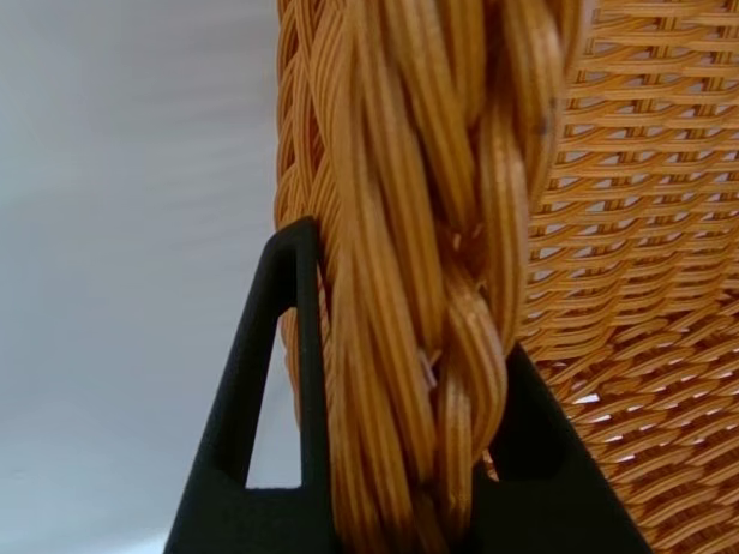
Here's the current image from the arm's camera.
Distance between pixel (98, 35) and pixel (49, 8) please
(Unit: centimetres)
1.2 cm
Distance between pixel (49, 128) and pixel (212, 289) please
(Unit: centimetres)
6.4 cm
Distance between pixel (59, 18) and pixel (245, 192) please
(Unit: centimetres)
6.5 cm
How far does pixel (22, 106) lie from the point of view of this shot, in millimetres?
172 mm
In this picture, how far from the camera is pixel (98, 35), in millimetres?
173 mm
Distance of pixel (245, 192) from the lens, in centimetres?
21.0 cm
